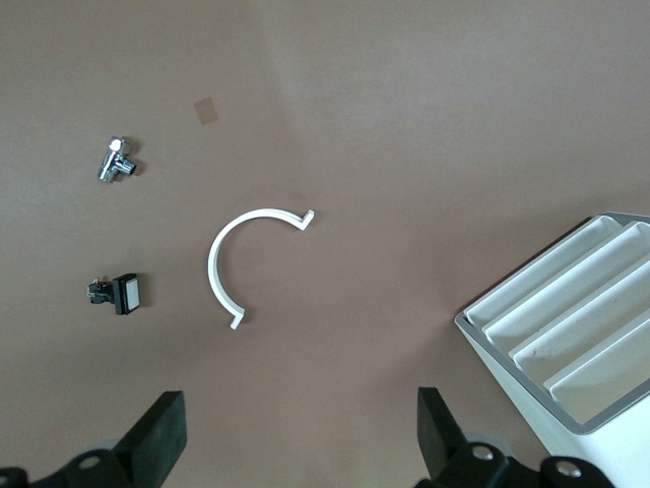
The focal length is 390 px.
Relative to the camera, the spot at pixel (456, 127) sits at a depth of 54.7 centimetres.
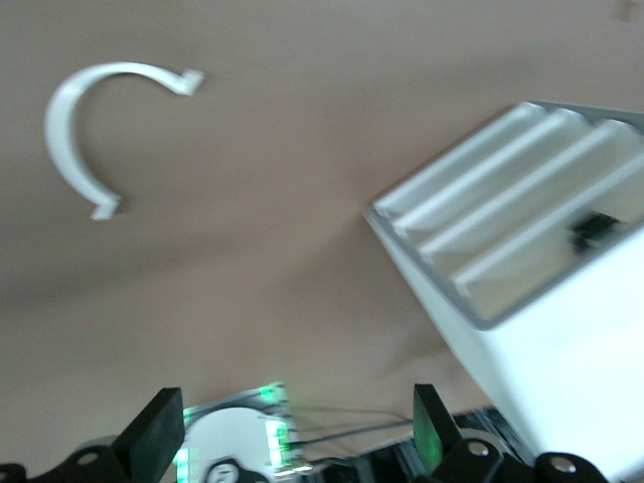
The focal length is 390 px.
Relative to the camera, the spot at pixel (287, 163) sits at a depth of 49.2 centimetres.
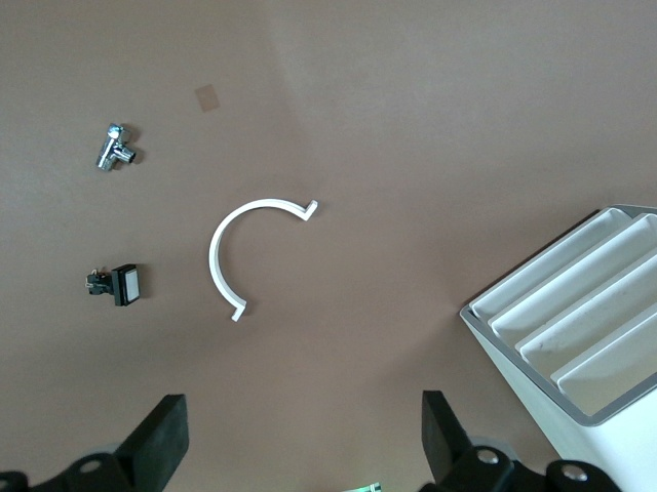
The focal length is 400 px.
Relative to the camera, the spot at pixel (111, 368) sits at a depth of 56.7 centimetres.
